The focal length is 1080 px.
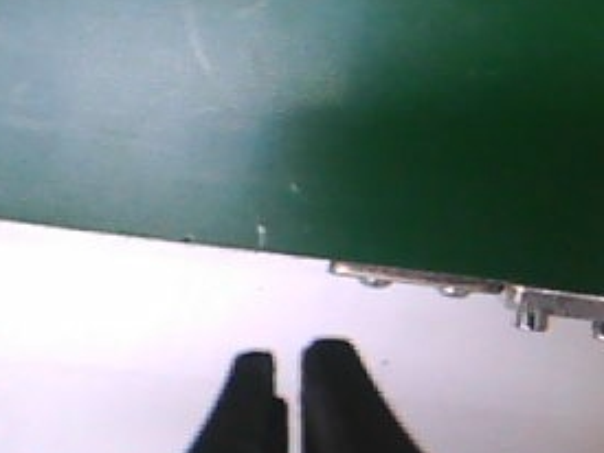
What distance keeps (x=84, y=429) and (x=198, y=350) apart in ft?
0.119

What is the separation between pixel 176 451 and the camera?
0.285m

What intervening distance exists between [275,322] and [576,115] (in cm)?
10.8

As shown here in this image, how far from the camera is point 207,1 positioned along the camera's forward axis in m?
0.203

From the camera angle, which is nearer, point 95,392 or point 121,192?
point 121,192

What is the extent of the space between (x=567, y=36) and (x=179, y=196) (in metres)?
0.079

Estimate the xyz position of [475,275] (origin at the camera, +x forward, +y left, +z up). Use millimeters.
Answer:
(205, -33, -9)

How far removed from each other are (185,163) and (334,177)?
2.9 centimetres

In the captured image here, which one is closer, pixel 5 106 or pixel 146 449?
pixel 5 106

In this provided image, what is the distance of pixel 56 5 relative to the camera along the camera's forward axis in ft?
0.671

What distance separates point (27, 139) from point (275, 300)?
0.303ft

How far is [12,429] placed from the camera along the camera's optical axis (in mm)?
287

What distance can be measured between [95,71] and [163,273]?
86mm

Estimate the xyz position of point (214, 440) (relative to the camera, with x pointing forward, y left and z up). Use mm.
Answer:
(94, 8, -18)

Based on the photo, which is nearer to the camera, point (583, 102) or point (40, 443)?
point (583, 102)

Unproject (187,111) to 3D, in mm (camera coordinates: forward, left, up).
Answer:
(205, 22, 22)

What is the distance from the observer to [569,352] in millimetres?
275

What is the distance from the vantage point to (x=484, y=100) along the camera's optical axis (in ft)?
0.661

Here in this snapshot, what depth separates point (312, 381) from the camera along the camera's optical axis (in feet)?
0.344

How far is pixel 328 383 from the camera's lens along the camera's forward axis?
0.338 feet

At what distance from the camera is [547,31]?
19.9 cm
